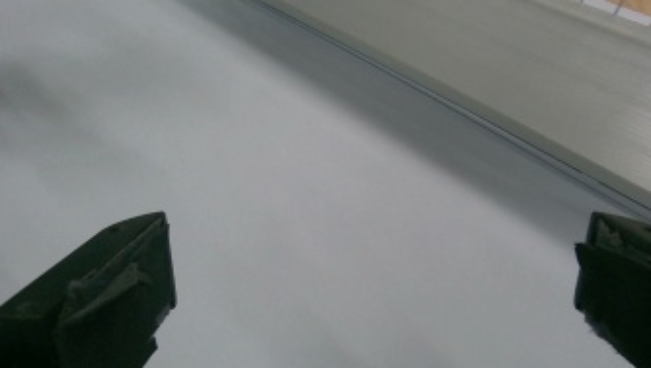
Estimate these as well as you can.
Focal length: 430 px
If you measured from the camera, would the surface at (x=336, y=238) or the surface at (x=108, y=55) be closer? The surface at (x=336, y=238).
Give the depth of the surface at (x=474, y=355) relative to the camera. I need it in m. 0.173 meters.
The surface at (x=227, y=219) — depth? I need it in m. 0.221 meters.
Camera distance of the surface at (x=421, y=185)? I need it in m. 0.231 meters.
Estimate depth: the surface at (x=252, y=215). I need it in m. 0.222 meters.
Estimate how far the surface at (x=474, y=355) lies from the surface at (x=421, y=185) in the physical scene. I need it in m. 0.092 meters.
